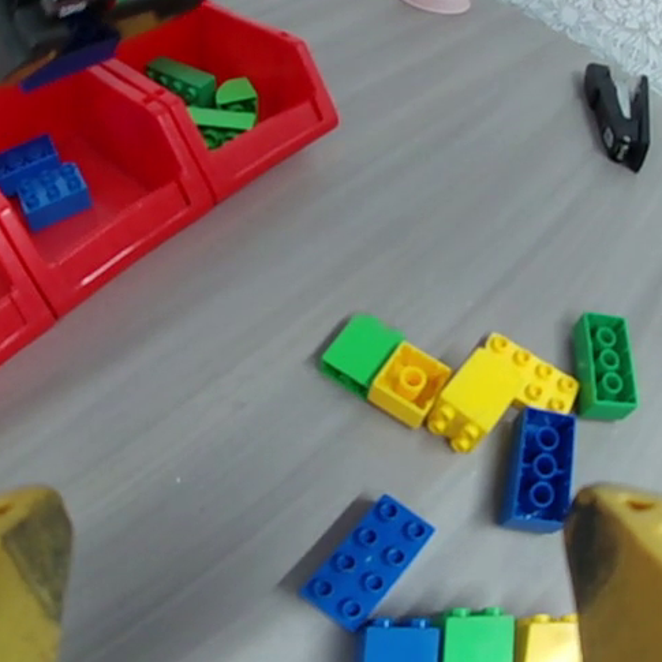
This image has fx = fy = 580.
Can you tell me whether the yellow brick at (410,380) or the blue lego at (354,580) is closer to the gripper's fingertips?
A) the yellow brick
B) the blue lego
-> B)
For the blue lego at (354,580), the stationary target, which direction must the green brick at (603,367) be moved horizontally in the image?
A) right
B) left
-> B)
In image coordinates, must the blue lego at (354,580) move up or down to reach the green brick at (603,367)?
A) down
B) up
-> B)
